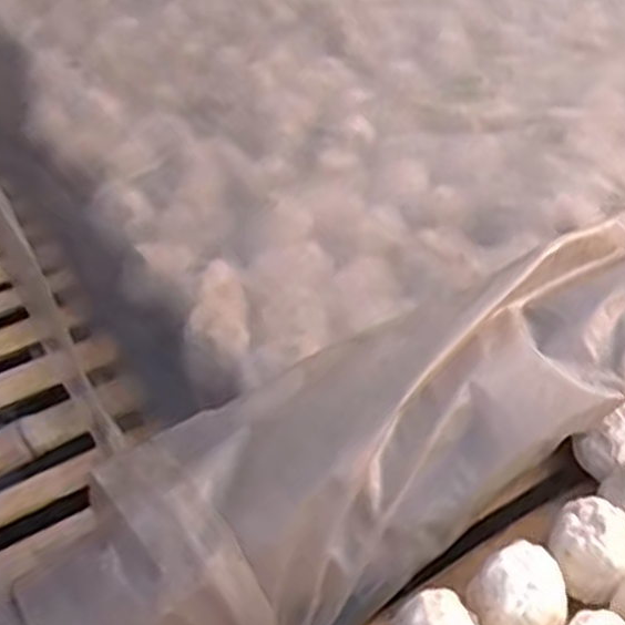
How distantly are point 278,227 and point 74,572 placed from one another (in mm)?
442

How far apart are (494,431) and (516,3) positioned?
1019mm

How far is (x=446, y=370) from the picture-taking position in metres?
0.69

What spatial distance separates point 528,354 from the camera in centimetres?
71.0

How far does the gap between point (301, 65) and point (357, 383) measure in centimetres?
71.5

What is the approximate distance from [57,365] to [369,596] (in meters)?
0.40

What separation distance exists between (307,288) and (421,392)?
0.764 ft

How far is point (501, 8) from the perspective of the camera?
1436mm

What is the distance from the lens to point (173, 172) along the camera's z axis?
1034 mm

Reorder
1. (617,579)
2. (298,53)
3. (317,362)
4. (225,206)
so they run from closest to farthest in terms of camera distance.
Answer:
(617,579) → (317,362) → (225,206) → (298,53)

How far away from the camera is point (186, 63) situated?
1.22 meters

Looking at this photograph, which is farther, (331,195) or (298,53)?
(298,53)

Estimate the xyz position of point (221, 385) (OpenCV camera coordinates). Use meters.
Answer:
(-0.081, 0.065, 0.808)

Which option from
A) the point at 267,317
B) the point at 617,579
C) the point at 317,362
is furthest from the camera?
the point at 267,317

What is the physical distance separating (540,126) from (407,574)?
25.97 inches

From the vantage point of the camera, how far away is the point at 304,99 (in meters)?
1.17

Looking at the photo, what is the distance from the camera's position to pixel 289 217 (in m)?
0.95

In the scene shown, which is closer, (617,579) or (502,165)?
(617,579)

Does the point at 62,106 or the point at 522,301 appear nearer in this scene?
the point at 522,301

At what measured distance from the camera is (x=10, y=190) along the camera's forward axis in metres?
1.09

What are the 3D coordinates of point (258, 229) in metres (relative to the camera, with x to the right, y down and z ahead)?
(-0.056, -0.088, 0.933)

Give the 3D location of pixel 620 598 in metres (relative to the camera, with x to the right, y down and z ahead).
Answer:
(0.229, 0.213, 0.646)

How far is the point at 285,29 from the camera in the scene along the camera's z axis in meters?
1.33
